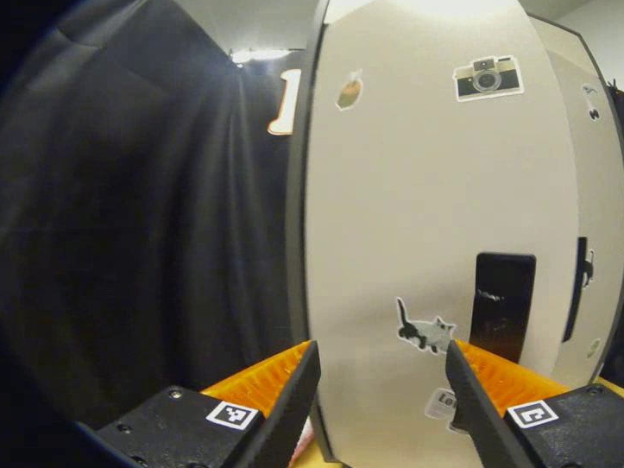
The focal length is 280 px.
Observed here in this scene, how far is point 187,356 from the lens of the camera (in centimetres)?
63.9

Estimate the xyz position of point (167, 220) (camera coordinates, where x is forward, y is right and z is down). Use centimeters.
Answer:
(61.5, -36.0, -3.2)

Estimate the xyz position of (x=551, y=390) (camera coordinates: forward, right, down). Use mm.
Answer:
(57, 82, 70)

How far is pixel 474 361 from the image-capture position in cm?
9.7

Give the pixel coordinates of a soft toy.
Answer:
(302, 440)

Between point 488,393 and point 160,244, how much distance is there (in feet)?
2.221

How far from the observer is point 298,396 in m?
0.099

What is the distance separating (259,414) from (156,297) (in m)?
0.618

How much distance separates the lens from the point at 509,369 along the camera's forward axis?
0.081 metres

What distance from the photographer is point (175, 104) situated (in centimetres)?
55.3

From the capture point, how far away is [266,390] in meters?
0.097

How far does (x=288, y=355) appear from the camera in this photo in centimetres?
13.0

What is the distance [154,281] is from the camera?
0.564 m
